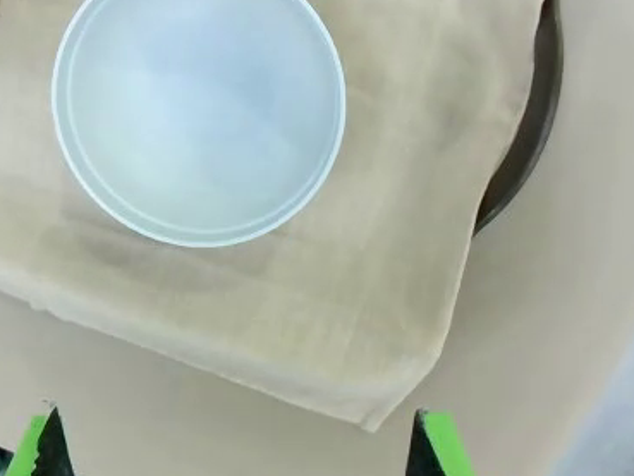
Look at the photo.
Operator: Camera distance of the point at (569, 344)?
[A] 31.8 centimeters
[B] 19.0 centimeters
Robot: [A]
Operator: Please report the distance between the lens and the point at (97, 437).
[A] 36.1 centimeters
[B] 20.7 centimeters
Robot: [A]
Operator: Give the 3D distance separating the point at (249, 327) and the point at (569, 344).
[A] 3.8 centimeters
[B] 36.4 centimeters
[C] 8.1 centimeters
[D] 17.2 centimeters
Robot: [D]
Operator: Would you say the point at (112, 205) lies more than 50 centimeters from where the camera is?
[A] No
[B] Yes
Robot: [A]
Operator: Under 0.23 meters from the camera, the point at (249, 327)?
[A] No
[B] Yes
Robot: [A]
